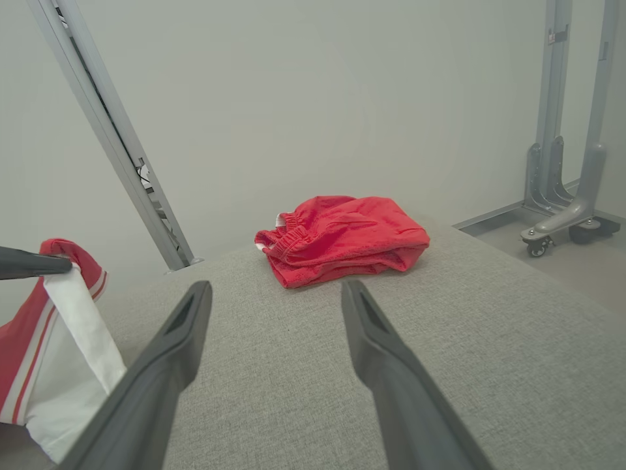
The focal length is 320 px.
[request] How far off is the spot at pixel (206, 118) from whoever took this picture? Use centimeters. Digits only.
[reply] 65.8
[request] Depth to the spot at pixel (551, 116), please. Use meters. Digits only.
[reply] 0.896
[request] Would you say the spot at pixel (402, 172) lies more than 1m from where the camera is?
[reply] No.
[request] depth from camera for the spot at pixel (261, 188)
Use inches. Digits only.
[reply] 29.9
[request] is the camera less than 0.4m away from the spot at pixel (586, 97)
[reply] No.
